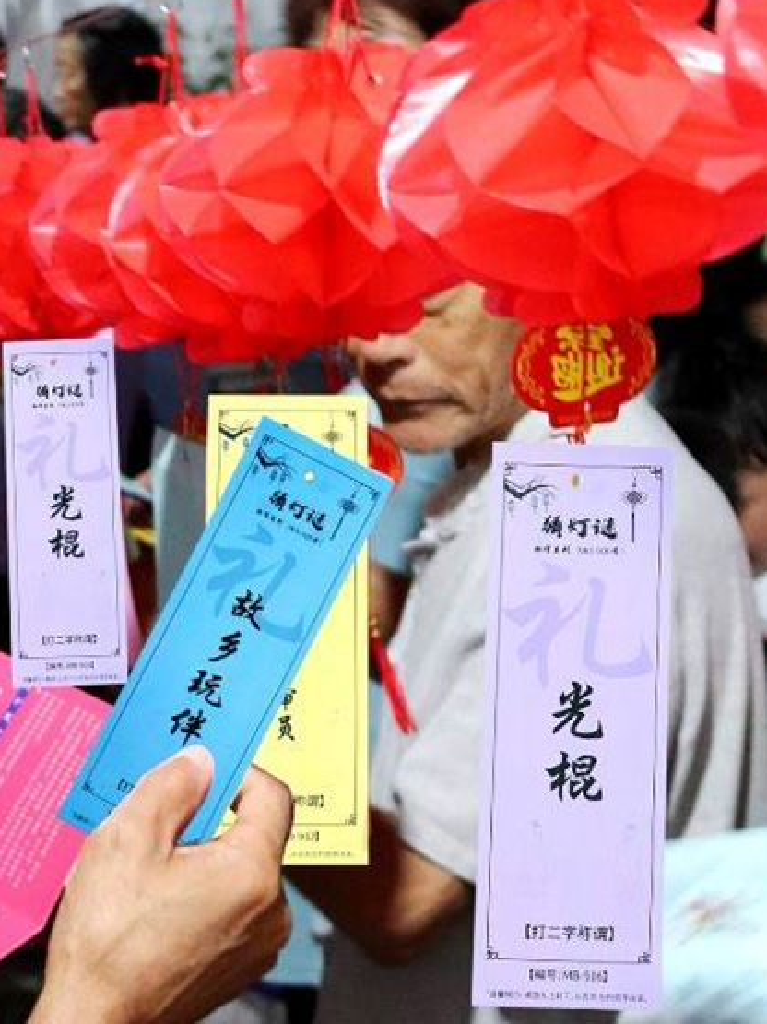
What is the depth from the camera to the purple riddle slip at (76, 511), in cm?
111.9
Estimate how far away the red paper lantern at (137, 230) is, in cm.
110.4
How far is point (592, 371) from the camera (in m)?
0.90
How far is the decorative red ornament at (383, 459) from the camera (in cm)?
105.2
